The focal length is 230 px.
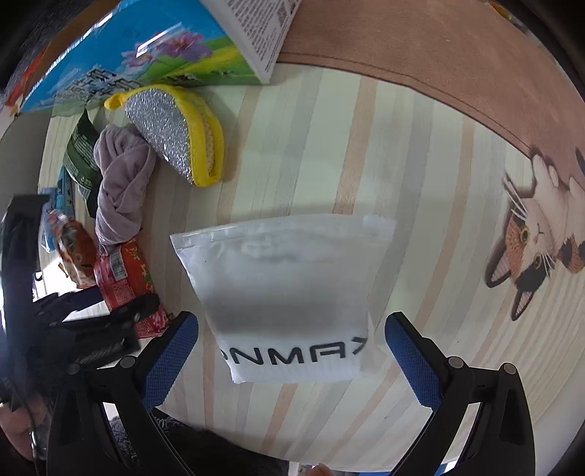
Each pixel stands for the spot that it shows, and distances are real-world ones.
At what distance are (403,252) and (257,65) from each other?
0.525 feet

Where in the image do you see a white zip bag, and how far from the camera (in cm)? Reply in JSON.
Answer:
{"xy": [289, 289], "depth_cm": 15.1}

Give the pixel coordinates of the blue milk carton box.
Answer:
[121, 66]

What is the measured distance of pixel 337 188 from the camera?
0.146m

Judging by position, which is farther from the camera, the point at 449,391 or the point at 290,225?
the point at 290,225

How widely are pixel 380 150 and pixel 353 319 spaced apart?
0.393ft

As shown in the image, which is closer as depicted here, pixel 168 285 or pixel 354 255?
pixel 354 255

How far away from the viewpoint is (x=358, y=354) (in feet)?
0.518

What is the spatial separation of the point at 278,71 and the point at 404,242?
0.158 metres

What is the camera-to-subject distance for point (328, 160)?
0.143 m

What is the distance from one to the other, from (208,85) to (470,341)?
1.060 ft

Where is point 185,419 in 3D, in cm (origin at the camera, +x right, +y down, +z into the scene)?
(-16.3, 26.4, 24.5)

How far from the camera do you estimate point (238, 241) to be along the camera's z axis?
0.486ft

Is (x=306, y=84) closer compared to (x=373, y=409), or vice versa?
(x=306, y=84)

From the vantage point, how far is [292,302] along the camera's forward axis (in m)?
0.153

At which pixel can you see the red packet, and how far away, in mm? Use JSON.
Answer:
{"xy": [124, 282], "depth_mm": 161}

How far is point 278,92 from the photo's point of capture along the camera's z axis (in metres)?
0.137

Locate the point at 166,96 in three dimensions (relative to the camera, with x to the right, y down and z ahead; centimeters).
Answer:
(-9.0, -11.0, 11.7)

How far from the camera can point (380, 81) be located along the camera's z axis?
0.123 metres

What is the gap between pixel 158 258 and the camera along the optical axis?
18.3 cm
